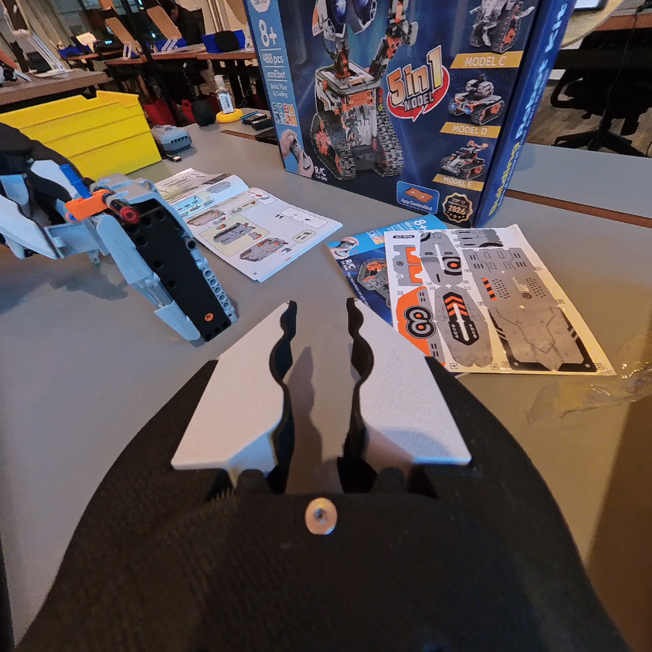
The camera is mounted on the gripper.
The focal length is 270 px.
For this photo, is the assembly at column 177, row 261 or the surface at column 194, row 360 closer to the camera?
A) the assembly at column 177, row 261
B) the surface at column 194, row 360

A

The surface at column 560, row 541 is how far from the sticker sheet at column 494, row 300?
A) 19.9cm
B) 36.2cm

A

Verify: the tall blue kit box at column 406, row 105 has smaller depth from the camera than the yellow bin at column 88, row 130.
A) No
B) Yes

B

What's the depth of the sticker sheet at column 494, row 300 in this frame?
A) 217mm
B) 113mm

A

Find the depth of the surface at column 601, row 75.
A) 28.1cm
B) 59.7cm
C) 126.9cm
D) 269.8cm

C

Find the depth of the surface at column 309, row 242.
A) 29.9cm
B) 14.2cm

A

